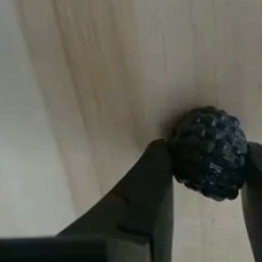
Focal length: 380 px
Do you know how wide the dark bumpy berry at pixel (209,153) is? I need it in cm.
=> My estimate is 2.1 cm.
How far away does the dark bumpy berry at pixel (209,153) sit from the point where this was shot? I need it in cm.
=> Roughly 9.4 cm from the viewpoint.
